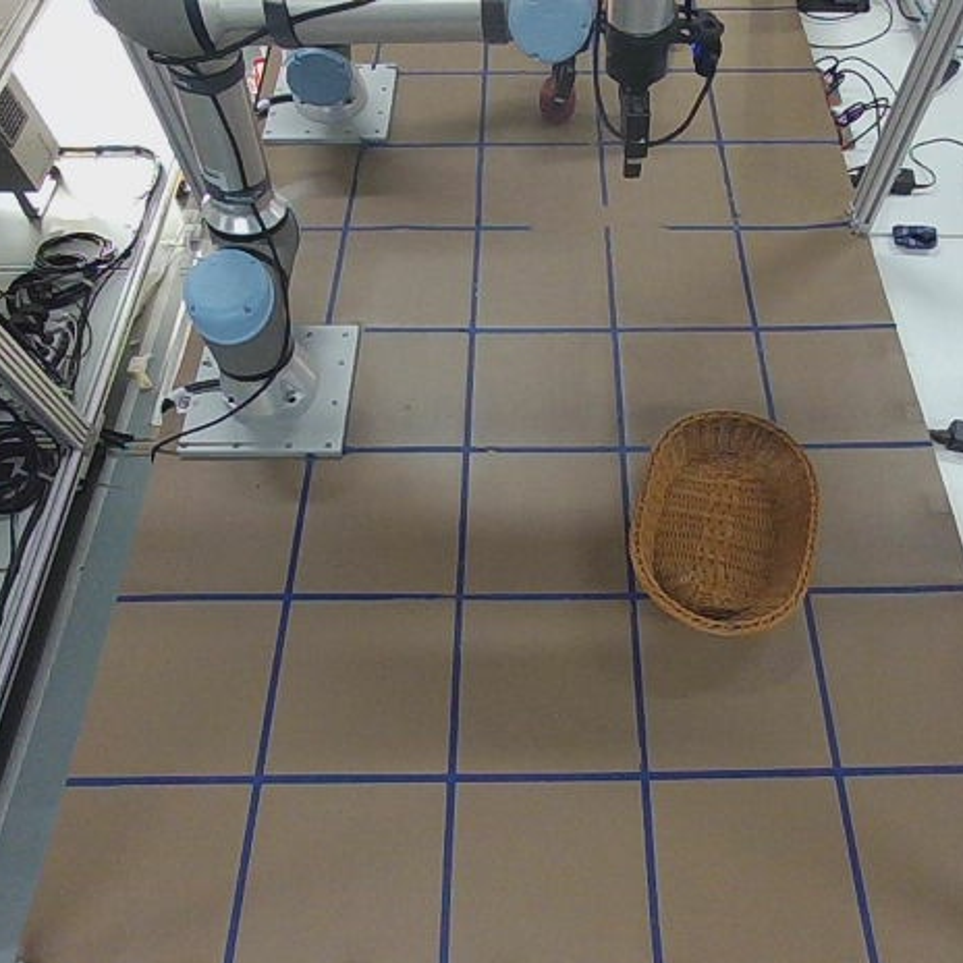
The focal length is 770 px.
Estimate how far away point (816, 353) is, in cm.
126.8
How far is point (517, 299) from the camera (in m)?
1.334
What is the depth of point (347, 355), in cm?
125.9
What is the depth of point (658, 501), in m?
1.103
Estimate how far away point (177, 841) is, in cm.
91.2
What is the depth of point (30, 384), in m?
1.795
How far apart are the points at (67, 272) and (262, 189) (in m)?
1.611
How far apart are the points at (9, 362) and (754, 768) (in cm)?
174.9
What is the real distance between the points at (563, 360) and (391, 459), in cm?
32.9
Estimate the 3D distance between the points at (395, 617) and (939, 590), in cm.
75.2
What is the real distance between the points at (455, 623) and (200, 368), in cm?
61.3
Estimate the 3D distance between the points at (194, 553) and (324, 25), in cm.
71.6
